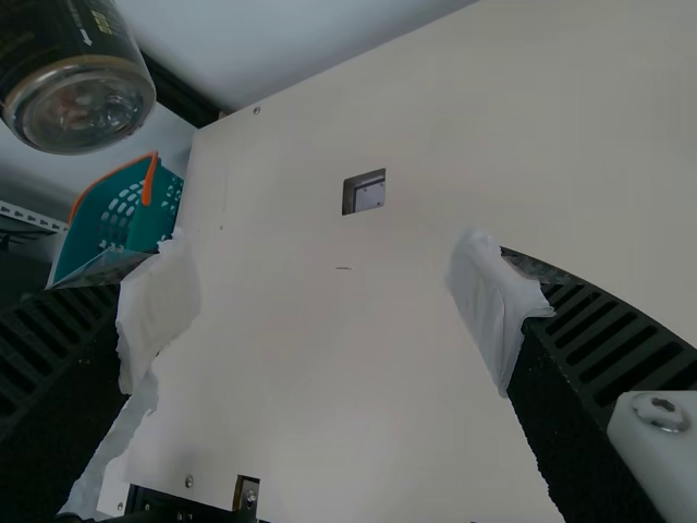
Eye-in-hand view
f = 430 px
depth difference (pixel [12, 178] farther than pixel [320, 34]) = 48 cm
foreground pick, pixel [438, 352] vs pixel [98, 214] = pixel [438, 352]
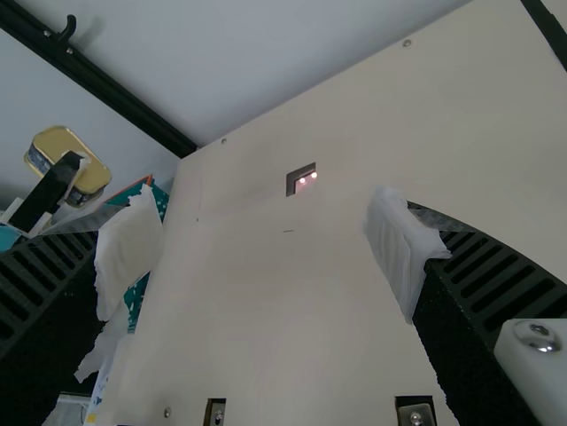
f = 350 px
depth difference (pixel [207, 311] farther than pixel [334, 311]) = 14 cm
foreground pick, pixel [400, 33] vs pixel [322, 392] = pixel [322, 392]
